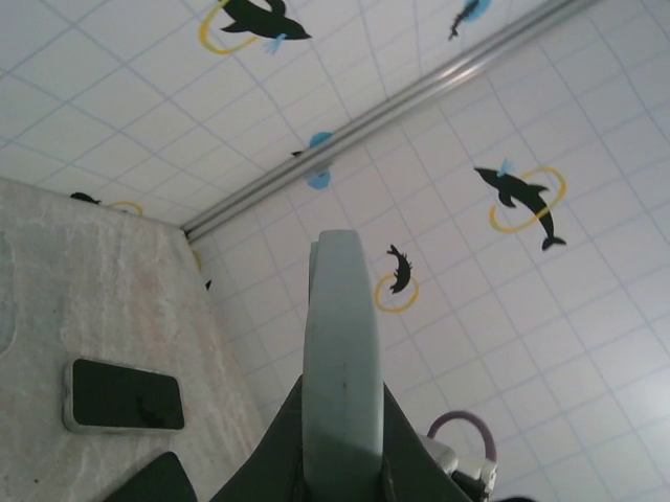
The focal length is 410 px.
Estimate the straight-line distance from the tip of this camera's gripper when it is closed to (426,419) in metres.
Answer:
0.662

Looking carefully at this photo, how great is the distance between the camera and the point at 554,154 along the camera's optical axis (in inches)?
26.72

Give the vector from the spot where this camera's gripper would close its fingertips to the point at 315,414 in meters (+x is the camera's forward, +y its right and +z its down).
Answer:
(-0.031, -0.004, -0.007)

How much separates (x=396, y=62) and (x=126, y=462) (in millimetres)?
635

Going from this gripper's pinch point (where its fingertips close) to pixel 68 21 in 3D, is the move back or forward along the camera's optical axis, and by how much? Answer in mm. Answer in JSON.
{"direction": "forward", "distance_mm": 257}

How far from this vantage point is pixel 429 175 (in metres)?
0.727

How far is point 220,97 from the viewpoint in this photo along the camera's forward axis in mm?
529

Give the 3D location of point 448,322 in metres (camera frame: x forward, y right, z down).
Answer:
(0.696, 0.195, 0.118)

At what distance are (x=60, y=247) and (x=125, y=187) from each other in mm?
159

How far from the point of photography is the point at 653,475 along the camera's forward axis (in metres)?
0.605

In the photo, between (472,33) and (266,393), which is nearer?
(472,33)

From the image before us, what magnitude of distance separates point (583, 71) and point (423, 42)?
11.29 inches

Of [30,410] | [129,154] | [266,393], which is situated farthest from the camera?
[266,393]

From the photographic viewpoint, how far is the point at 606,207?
0.653 metres

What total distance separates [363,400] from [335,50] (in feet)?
1.857

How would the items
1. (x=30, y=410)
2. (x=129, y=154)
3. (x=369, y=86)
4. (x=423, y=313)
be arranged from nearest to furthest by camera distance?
(x=30, y=410) → (x=129, y=154) → (x=369, y=86) → (x=423, y=313)

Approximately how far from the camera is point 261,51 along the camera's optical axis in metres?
0.489

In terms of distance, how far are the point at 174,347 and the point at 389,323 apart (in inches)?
13.93

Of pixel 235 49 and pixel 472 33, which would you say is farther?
pixel 472 33

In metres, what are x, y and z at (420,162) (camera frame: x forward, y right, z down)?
(0.732, 0.154, -0.161)

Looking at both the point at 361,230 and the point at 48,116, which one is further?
the point at 361,230

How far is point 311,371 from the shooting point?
67 mm

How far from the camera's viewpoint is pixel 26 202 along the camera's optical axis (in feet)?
1.520

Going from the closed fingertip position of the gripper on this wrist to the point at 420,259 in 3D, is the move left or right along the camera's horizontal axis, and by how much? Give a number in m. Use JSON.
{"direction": "right", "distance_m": 0.149}

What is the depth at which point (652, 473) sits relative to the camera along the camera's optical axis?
1.989 ft

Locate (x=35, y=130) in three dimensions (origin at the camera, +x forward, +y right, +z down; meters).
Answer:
(0.438, -0.323, -0.133)

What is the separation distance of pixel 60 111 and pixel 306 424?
0.497 meters
